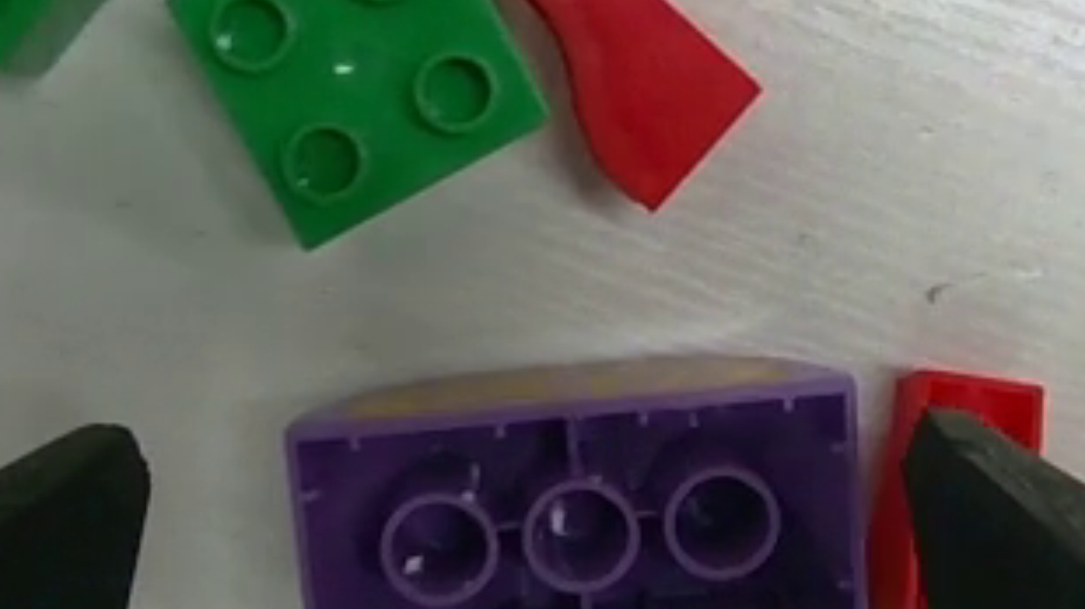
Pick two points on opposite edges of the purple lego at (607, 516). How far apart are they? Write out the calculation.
Real size ~ 6.4 cm
Edges: (303, 543), (860, 494)
Size in the image = sqrt((860 - 303)**2 + (543 - 494)**2) = 559 px
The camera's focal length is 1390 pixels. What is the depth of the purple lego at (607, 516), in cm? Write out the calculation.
Depth = focal length * real size / size in the image = 1390 * 6.4 / 559 = 15.9 cm
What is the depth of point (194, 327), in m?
0.172
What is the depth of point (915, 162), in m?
0.174
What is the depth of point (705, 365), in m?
0.170
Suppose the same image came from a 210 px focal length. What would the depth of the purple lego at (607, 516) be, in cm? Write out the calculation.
Depth = focal length * real size / size in the image = 210 * 6.4 / 559 = 2.4 cm
